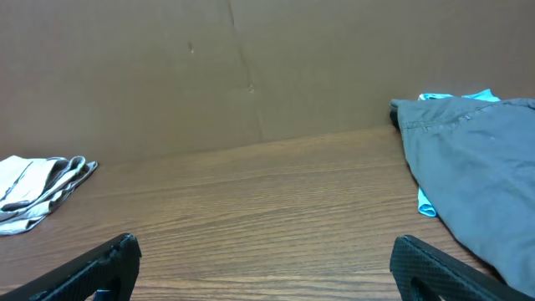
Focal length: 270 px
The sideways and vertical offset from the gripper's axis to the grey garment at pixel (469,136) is 302 mm to the right and 77 mm down.
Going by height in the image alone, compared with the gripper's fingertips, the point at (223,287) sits lower.
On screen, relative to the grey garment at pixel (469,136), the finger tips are lower.
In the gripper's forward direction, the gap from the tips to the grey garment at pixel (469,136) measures 301 mm.
